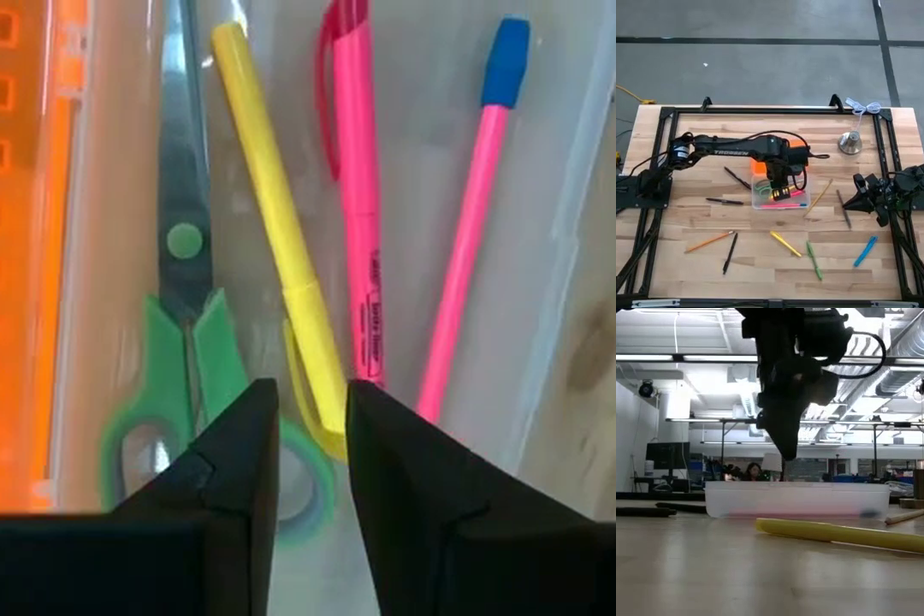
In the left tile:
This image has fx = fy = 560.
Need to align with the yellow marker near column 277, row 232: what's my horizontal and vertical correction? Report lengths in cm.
left: 0.8 cm, then up: 2.2 cm
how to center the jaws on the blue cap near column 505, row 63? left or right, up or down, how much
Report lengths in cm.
right: 5.9 cm, then up: 6.9 cm
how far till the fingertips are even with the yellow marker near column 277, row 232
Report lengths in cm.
6.4 cm
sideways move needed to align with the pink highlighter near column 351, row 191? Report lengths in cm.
right: 1.4 cm
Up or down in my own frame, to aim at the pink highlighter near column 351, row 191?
up
